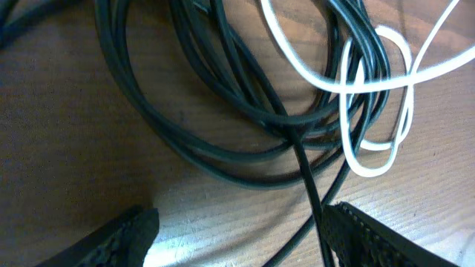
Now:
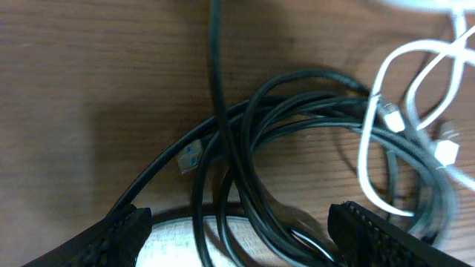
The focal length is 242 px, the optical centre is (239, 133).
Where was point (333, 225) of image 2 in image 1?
on the gripper
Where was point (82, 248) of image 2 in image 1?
on the gripper
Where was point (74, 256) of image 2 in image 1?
on the gripper
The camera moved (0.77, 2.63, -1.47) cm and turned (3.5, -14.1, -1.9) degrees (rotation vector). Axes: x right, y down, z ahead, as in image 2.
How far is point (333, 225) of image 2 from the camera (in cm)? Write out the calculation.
Match in image 1: it moves with the camera, so can't triangulate
Depth ≈ 9.3 cm
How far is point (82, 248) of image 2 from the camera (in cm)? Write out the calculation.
Match in image 1: it moves with the camera, so can't triangulate
Depth ≈ 6.0 cm
